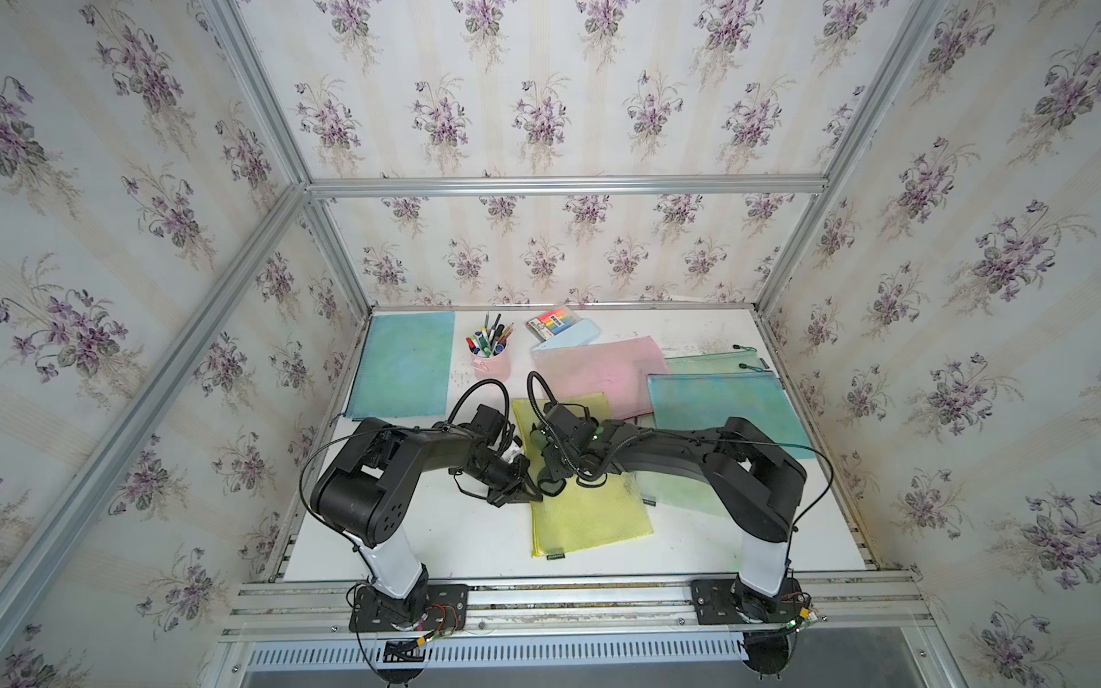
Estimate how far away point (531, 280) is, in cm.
121.7
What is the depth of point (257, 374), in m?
0.829
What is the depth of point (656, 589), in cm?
78.2
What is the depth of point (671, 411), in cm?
100.4
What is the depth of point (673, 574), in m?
0.795
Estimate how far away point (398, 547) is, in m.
0.574
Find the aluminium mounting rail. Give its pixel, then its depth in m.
(296, 610), 0.757 m
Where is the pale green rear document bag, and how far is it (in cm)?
(736, 362), 110.6 cm
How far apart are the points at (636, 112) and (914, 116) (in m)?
0.511
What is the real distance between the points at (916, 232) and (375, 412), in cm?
118.1
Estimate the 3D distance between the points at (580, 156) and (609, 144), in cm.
6.9
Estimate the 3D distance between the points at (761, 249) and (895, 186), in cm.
34.3
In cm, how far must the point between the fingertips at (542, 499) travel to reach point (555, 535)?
7.3
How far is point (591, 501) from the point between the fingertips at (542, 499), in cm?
10.2
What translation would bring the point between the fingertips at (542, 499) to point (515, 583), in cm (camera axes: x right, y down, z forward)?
-4.7, 12.7, -8.3
